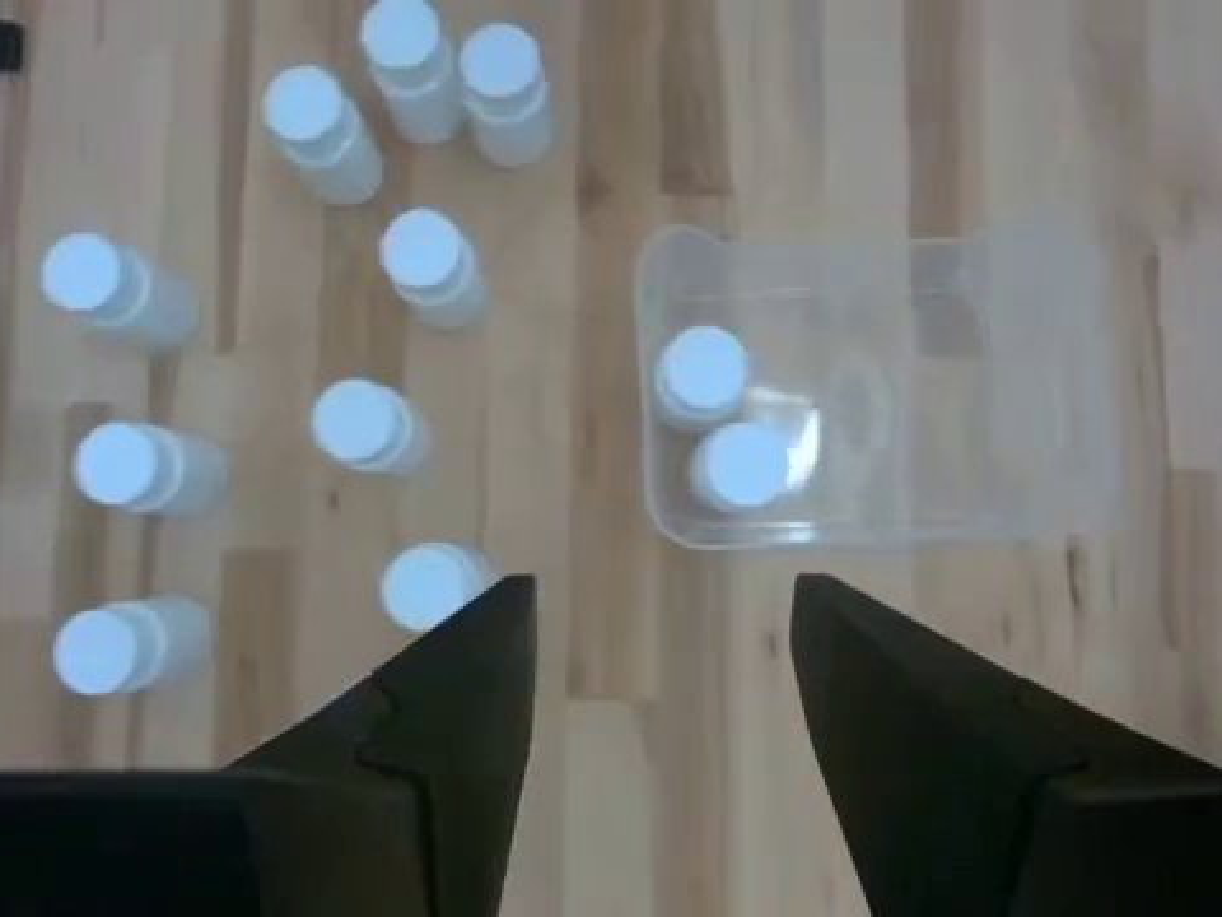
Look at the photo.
Find the true width of the bottle @ (311, 115). (Unit: meters) Just the number. Answer: 0.037
Guess how far the bottle @ (311, 115) is from the lens. (Unit: meters) Just the number. Answer: 0.369
Need the bottle @ (311, 115)'s length. (Unit: meters) Just the number. Answer: 0.073
How wide does the cap @ (357, 421) measure (meters)? Just the number. Answer: 0.038
